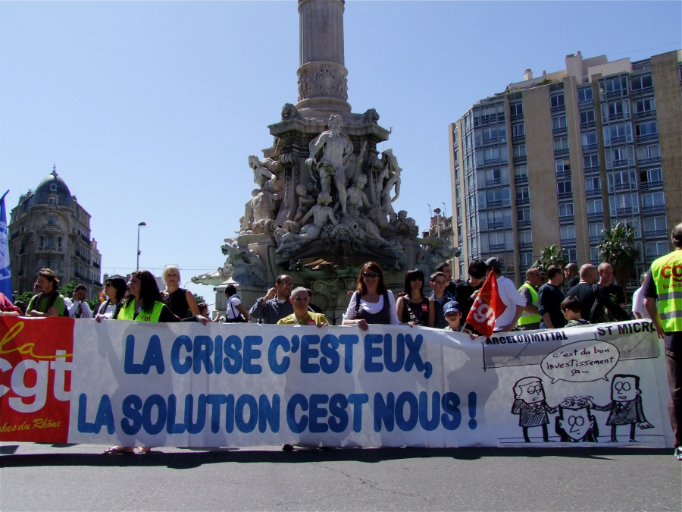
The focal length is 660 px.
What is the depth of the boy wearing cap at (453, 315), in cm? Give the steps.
Edges: (452, 300), (452, 331)
True size ≈ 30.9 cm
Apparent size = 331 - 300 = 31 px
Distance = focal length × true size / apparent size = 660 × 30.9 / 31 = 657.9 cm
